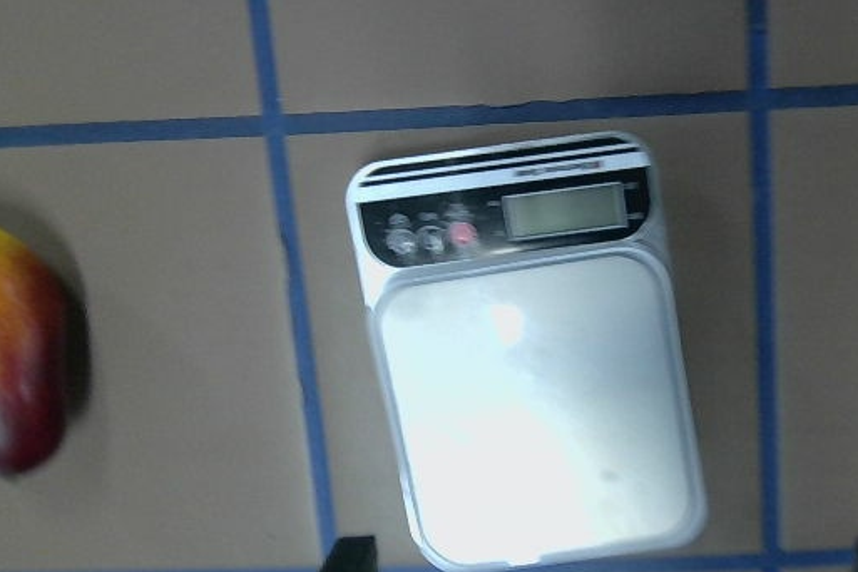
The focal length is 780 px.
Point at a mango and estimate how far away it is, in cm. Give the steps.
Pixel: (30, 295)
Edge pixels: (32, 251), (32, 467)
Size in pixels = 467 - 251 = 216 px
Actual size ≈ 10.5 cm
Depth = focal length · actual size / size in pixels = 780 · 10.5 / 216 = 37.9 cm
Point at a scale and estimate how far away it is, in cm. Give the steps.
Pixel: (514, 261)
Edge pixels: (495, 146), (556, 561)
Size in pixels = √((556 - 495)² + (561 - 146)²) = 419 px
Actual size ≈ 20.4 cm
Depth = focal length · actual size / size in pixels = 780 · 20.4 / 419 = 38.0 cm
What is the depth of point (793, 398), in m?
0.403
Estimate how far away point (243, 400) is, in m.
0.407
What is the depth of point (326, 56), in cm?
37.5
